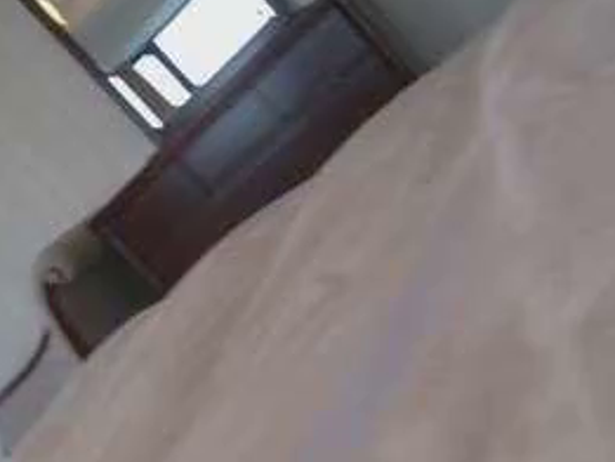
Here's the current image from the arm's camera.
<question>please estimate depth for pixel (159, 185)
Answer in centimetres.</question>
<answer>Estimated at 306.5 cm.</answer>
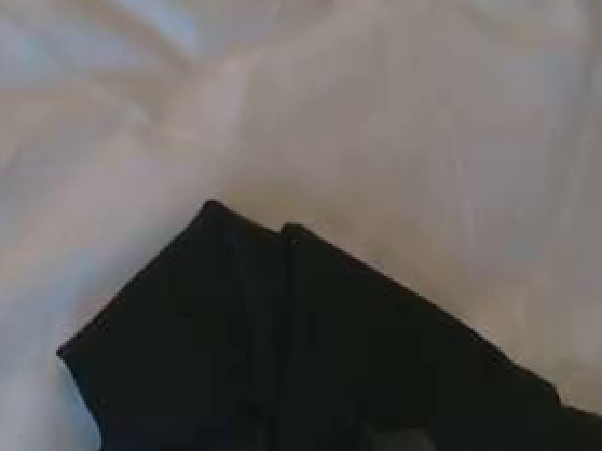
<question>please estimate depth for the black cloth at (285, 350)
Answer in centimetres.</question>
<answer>Estimated at 24.2 cm.</answer>
